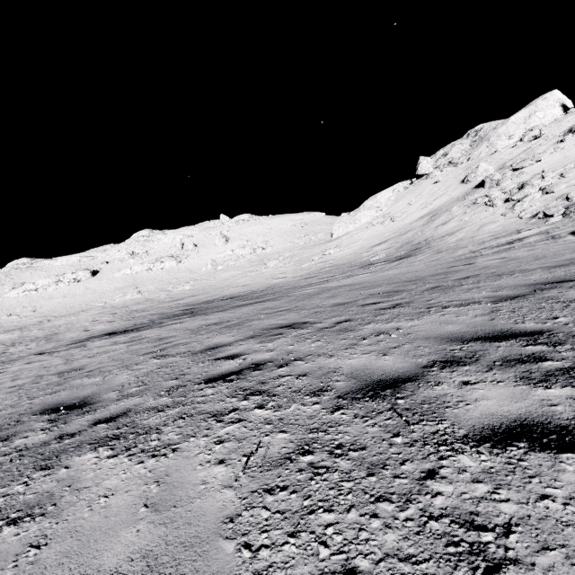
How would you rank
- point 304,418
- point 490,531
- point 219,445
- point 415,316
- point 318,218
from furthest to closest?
point 318,218 > point 415,316 > point 304,418 > point 219,445 > point 490,531

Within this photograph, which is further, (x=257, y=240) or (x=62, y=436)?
(x=257, y=240)

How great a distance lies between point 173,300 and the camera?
33.7 metres

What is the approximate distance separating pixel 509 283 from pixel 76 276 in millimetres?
60450

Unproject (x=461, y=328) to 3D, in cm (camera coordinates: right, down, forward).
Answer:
(238, 56, 394)

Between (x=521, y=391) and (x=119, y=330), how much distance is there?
770 inches

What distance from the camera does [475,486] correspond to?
1.47 m

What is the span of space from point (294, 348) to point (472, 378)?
262 centimetres

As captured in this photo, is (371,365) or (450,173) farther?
(450,173)

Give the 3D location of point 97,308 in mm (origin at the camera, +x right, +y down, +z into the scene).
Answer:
(-25198, 2800, 38125)

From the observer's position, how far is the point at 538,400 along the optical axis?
206 centimetres

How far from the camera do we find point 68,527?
1744 mm

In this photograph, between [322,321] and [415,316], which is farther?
[322,321]

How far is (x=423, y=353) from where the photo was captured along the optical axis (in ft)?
10.9

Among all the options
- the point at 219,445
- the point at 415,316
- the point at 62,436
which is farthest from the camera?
the point at 415,316

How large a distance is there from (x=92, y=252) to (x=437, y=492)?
79459 millimetres

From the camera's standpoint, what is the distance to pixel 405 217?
37281 millimetres

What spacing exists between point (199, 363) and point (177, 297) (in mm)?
32750

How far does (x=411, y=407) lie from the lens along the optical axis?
7.52 feet

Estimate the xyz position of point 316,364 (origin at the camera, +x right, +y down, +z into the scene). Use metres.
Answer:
(0.37, 0.98, 3.67)

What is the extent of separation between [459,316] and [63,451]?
5309mm

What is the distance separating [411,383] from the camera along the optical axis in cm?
269

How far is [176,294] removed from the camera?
38.3m
